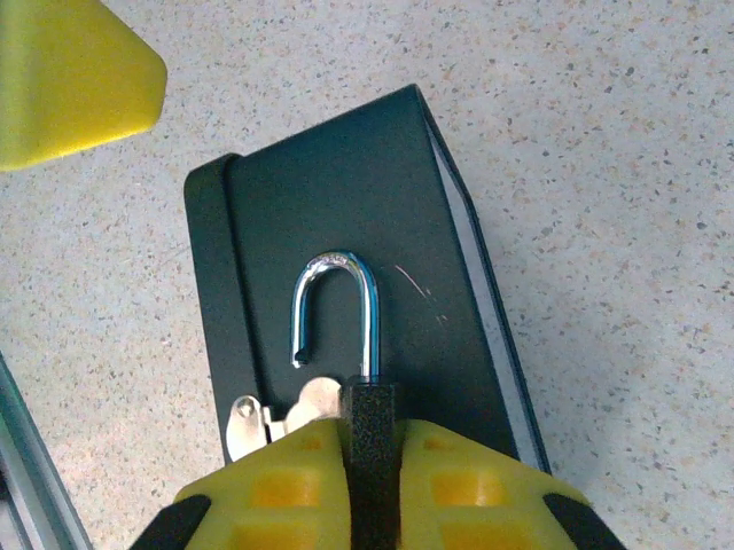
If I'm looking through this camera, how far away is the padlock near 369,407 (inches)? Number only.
3.1
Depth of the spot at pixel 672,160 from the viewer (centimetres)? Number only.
20.0
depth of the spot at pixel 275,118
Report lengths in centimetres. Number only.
28.7
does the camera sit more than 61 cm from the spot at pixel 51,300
No.
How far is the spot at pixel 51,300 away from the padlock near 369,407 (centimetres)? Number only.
37.3
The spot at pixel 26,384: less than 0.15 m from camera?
No.
